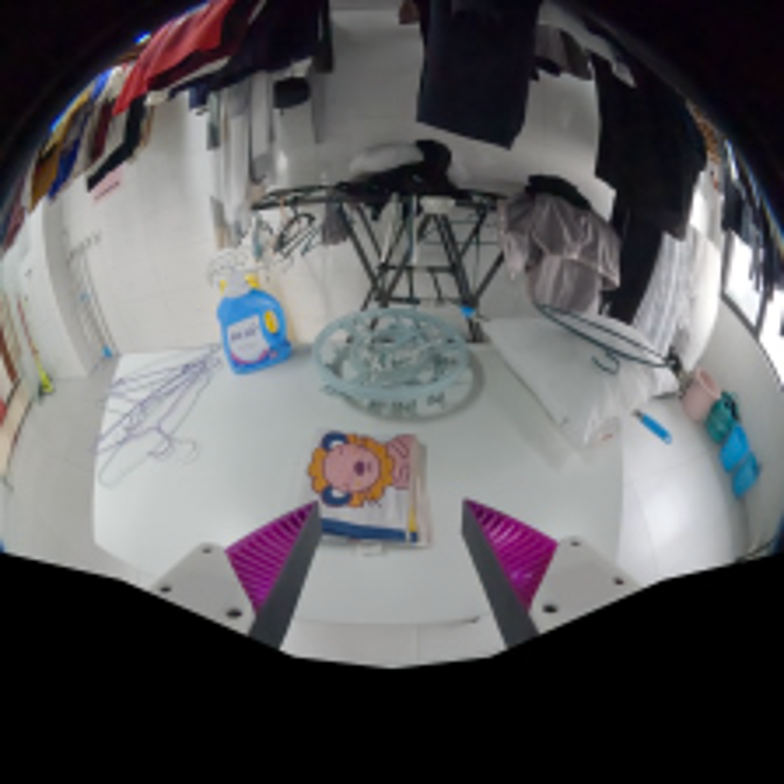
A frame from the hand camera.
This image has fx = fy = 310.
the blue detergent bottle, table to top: 19.6 cm.
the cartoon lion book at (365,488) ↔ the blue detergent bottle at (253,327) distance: 41.0 cm.
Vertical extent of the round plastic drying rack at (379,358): 7.3 cm.
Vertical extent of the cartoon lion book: 2.2 cm.
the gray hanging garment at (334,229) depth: 122.2 cm.
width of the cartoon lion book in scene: 16.4 cm.
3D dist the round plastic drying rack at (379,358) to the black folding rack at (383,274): 98.7 cm.
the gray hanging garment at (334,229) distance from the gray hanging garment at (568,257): 99.5 cm.
